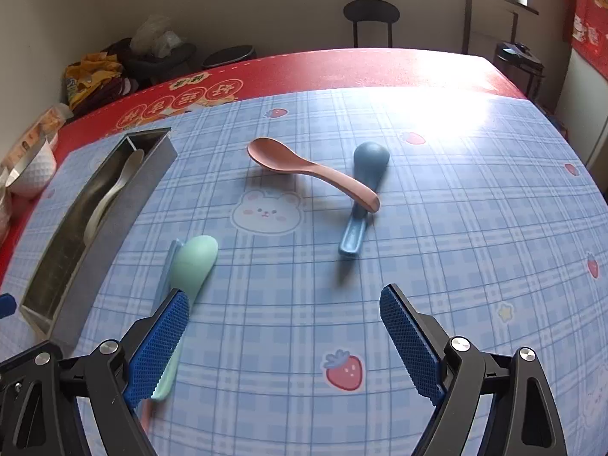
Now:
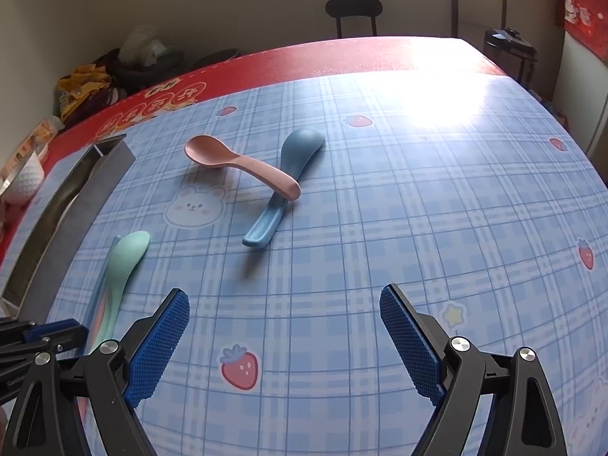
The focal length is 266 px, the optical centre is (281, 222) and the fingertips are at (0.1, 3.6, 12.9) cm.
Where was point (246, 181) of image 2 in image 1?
[320, 189]
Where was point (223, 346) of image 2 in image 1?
[326, 352]
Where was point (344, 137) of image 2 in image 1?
[405, 153]
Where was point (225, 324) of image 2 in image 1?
[325, 331]
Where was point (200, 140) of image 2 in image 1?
[263, 144]
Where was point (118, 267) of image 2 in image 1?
[188, 275]
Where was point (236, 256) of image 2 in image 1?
[326, 264]
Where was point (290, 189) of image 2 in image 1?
[373, 202]
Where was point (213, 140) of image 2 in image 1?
[278, 145]
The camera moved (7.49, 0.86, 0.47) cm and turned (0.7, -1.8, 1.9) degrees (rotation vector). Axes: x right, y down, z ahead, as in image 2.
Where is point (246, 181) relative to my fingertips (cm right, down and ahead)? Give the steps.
Match in image 1: (320, 189)
Lens distortion: small
Corrected for the turn = (320, 189) rotated by (-0.7, 1.8, -1.9) degrees = (327, 191)
Shift in x = 327 - 246 = 81 px
Pixels from centre = 327 - 281 = 46 px
Depth = (focal length * move right - pixels from centre * move ahead) / shift = (266 * 7.49 - 46 * 0.47) / 81 = (1992.34 - 21.62) / 81 = 1970.72 / 81 = 24.3 cm
Right of the camera = (x - centre x) * depth / focal length = (246 - 281) * 24.3 / 266 = -3.2 cm
Down from the camera = (y - centre y) * depth / focal length = (181 - 222) * 24.3 / 266 = -3.7 cm
Offset = (right, down, depth) - fingertips = (-3.2, -3.7, 24.3) - (0.1, 3.6, 12.9) = (-3.3, -7.3, 11.4) cm
Would the fingertips close on that exact spot? no
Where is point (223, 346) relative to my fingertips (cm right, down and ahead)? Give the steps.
Match in image 1: (326, 352)
Lens distortion: too large to triangulate
Depth by eye: about 15.4 cm
Right of the camera: about -3.7 cm
Down from the camera: about 8.0 cm
Offset = (right, down, depth) - fingertips = (-3.7, 8.0, 15.4) - (0.1, 3.6, 12.9) = (-3.8, 4.4, 2.5) cm
Would the fingertips close on that exact spot? no
